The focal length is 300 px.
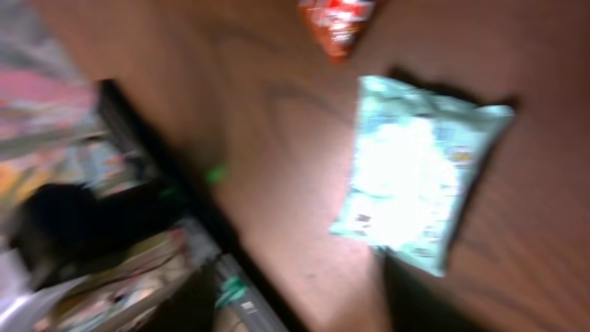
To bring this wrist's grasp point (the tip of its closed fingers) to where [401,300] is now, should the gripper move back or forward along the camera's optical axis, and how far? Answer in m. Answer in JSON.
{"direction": "back", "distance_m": 0.032}

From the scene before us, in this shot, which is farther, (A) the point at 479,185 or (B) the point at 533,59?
(A) the point at 479,185

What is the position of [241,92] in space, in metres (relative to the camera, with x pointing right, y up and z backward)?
(-0.050, 0.070, -0.292)

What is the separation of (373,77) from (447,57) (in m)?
0.046

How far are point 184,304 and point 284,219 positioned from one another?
0.237 meters

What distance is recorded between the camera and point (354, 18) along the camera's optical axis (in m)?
0.193

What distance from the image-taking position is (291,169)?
10.95 inches

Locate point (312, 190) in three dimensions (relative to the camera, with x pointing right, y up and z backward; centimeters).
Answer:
(1.8, -2.3, -27.0)

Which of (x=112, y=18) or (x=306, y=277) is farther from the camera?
(x=112, y=18)

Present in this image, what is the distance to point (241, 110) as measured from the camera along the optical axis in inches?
11.69

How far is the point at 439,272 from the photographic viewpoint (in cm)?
21.3

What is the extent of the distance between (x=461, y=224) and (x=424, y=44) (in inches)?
4.83

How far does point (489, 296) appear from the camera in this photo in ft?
0.668

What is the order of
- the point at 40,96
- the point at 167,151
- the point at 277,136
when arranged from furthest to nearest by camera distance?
the point at 40,96 > the point at 167,151 > the point at 277,136

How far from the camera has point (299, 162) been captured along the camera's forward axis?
0.271 meters

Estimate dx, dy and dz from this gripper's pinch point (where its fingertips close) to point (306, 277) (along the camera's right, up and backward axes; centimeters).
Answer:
(1.4, -7.8, -20.5)

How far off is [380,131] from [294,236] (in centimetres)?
14.7

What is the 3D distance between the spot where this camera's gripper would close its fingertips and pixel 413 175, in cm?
12.6

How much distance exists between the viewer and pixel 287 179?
0.284 meters

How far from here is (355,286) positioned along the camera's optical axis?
267mm

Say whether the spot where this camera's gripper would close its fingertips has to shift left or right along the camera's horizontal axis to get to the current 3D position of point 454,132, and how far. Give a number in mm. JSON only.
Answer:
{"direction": "right", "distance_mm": 93}

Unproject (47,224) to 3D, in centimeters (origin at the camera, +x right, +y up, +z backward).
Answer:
(-21.7, -5.3, -26.2)

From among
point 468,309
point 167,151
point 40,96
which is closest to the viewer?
point 468,309

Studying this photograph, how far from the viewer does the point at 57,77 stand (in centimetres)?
76.8

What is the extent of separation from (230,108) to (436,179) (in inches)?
8.10

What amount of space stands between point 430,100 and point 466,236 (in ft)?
0.318

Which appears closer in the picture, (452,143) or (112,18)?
(452,143)
